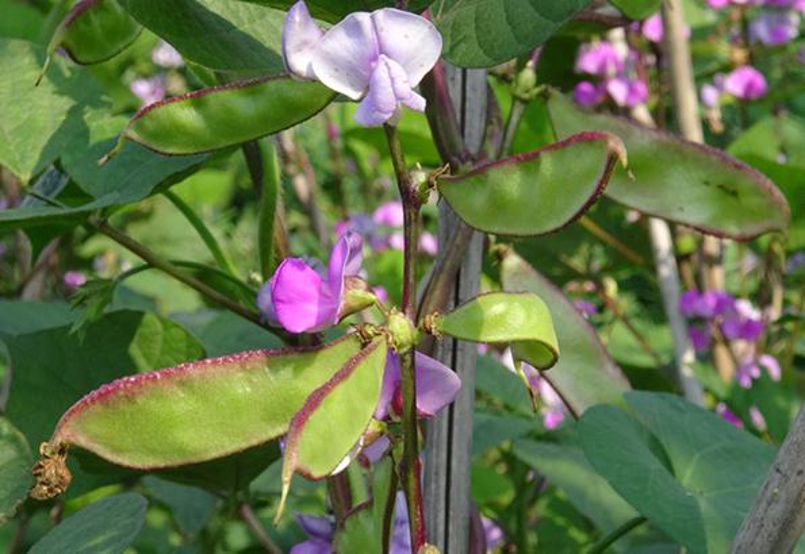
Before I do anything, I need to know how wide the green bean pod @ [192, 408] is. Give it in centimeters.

2.0

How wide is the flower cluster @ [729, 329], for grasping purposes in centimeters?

3.3

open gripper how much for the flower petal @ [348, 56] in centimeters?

1.6

